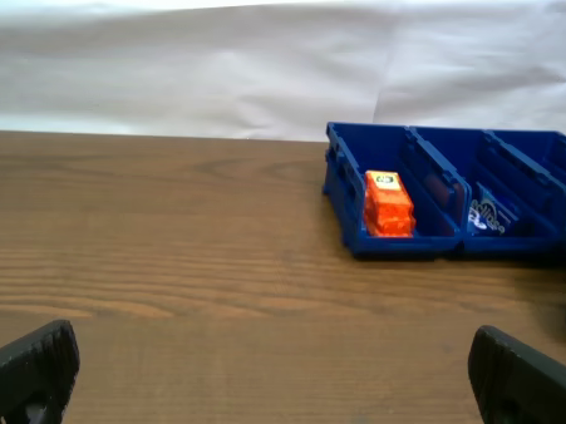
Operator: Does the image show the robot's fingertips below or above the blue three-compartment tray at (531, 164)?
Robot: Below.
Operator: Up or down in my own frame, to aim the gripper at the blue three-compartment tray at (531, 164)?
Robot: down
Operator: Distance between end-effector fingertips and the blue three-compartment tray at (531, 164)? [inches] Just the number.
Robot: 16.8
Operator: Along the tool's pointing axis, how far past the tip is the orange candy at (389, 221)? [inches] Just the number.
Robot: 11.4
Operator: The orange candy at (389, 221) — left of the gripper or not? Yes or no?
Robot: No.
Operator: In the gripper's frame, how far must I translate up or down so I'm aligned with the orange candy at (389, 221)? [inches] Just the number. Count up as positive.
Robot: -5.0
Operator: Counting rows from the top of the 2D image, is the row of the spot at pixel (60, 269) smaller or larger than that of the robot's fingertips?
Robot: Smaller.
